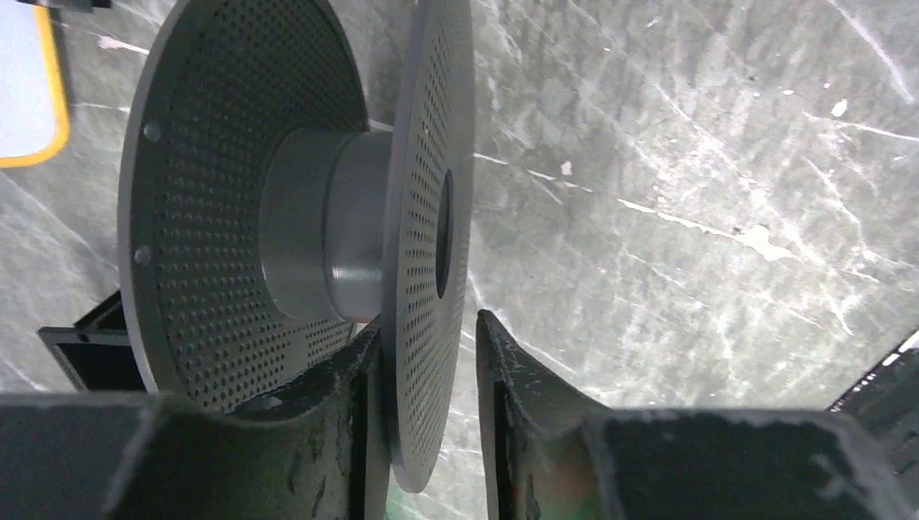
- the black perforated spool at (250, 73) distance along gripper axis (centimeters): 7.3
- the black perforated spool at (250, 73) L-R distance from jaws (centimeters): left 6.7
